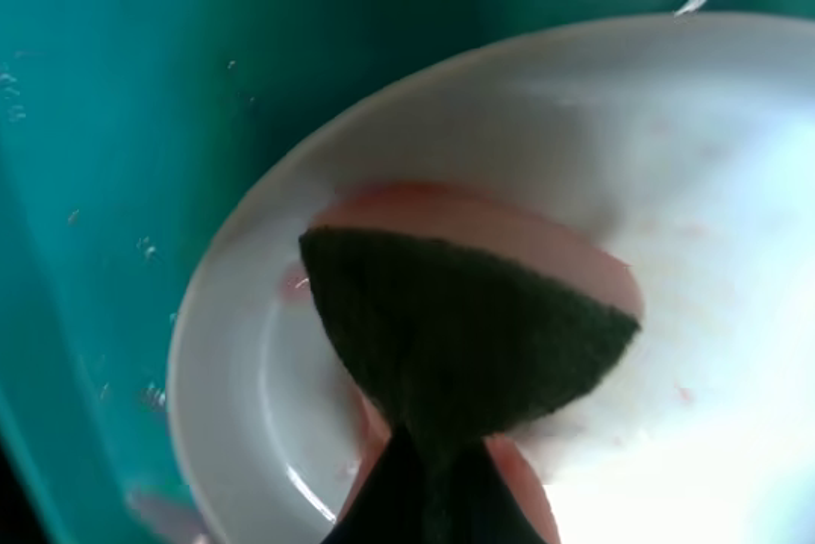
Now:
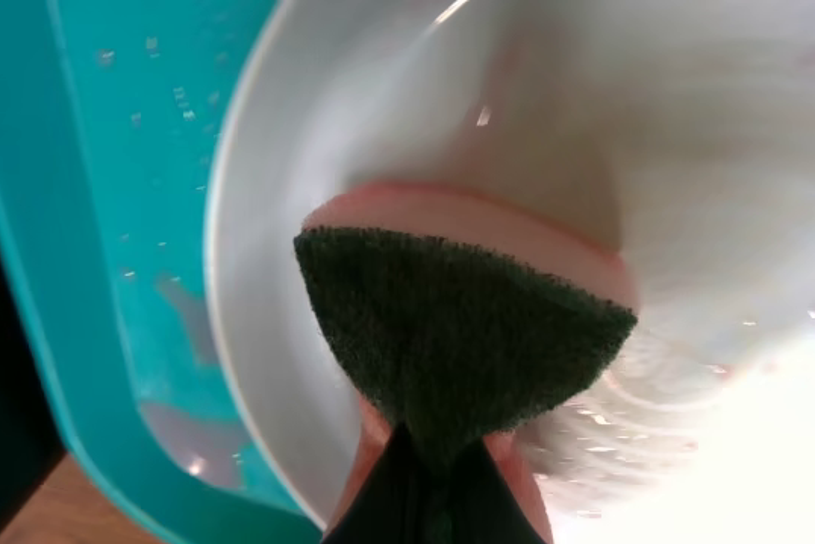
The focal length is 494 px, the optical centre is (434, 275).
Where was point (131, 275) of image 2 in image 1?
[107, 387]
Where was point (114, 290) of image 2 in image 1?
[94, 404]
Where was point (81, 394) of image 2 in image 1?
[70, 502]
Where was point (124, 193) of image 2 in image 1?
[99, 324]
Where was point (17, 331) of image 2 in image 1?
out of view
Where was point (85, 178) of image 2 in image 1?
[58, 313]
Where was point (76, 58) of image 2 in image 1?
[41, 215]
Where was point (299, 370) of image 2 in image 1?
[284, 466]
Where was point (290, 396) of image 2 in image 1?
[278, 489]
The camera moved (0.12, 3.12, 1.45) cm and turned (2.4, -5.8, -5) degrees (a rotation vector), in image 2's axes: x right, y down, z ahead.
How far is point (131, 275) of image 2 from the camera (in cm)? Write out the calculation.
Same point in image 1: (107, 387)
Lens distortion: small
Without the rotation = (107, 387) rotated by (-2.4, 5.8, 5) degrees = (163, 376)
Parallax in y = 376 - 275 = 101 px
Pixels from centre = 376 - 275 = 101 px
Depth = (focal length · move down - pixels from centre · move ahead) / parallax = (494 · 3.12 - 101 · 1.45) / 101 = (1541.28 - 146.45) / 101 = 1394.83 / 101 = 13.8 cm
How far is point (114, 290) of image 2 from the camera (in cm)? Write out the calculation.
Same point in image 1: (94, 404)
Lens distortion: small
Without the rotation = (94, 404) rotated by (-2.4, 5.8, 5) degrees = (150, 391)
Parallax in y = 391 - 290 = 101 px
Pixels from centre = 391 - 275 = 116 px
Depth = (focal length · move down - pixels from centre · move ahead) / parallax = (494 · 3.12 - 116 · 1.45) / 101 = (1541.28 - 168.2) / 101 = 1373.08 / 101 = 13.6 cm
